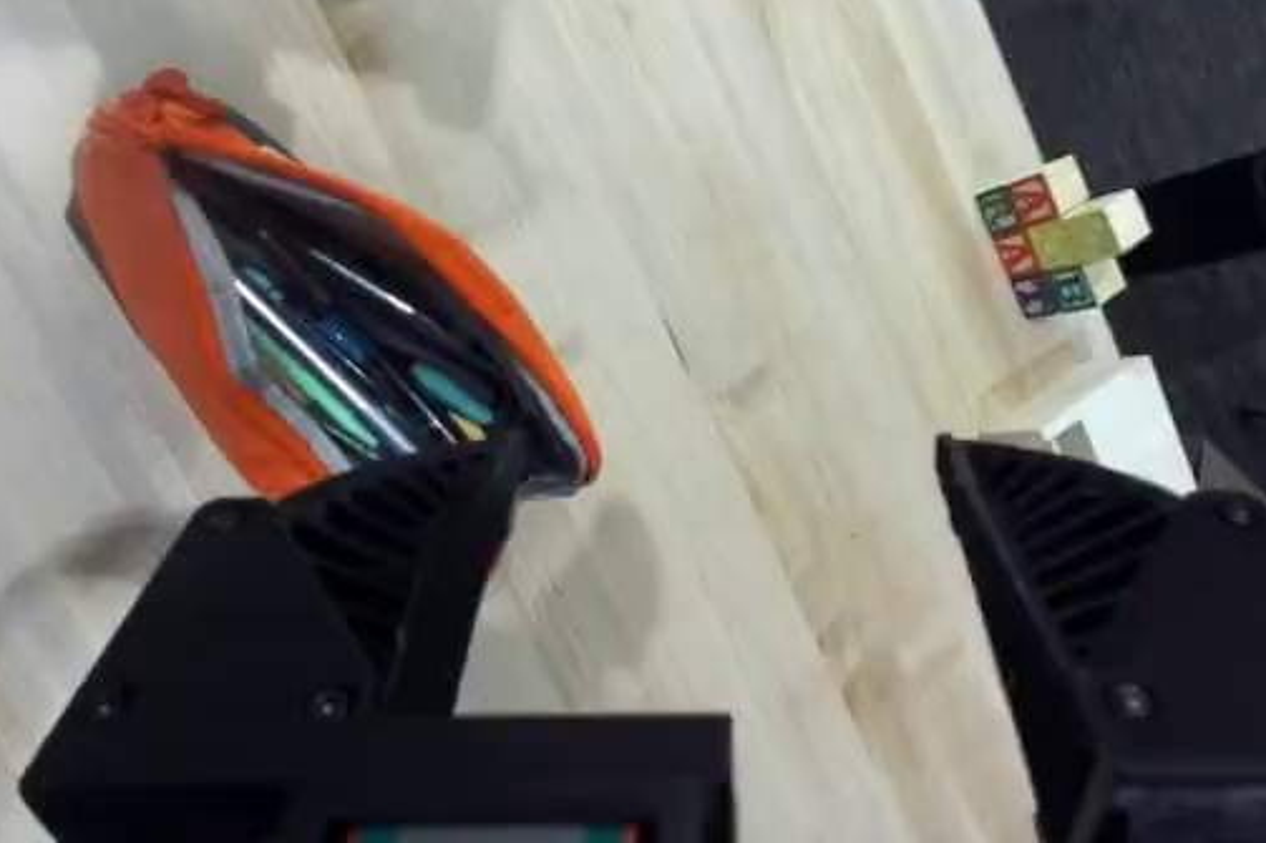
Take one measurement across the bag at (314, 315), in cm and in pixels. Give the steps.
True size ~ 11.6 cm
Endpoints: (190, 404), (440, 226)
Size in the image = sqrt((440 - 190)**2 + (404 - 226)**2) = 307 px
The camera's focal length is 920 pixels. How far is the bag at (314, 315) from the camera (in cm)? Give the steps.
Distance from the camera = focal length * true size / size in the image = 920 * 11.6 / 307 = 34.8 cm
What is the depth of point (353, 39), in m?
0.42
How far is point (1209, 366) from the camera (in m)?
2.11
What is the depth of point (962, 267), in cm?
58.9
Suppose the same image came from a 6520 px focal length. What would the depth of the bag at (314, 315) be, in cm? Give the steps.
Distance from the camera = focal length * true size / size in the image = 6520 * 11.6 / 307 = 246.4 cm
